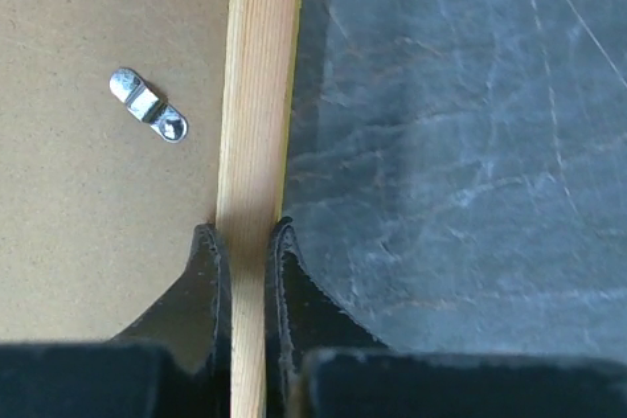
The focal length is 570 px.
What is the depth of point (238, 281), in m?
0.103
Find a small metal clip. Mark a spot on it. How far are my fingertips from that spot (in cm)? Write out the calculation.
Where the fingertips would meet: pixel (251, 238), depth ~ 15.0 cm
Small metal clip: pixel (150, 109), depth ~ 15.4 cm
Ahead = object depth - fingertip depth = 15.4 - 15.0 = 0.4 cm
Right of the fingertips ~ -2.7 cm
Down from the fingertips ~ -3.4 cm
Total distance = sqrt(ahead**2 + right**2 + down**2) = sqrt(0.4**2 + (-2.7)**2 + (-3.4)**2) = 4.4 cm
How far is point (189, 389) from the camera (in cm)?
4.4
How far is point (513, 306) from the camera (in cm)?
15.9
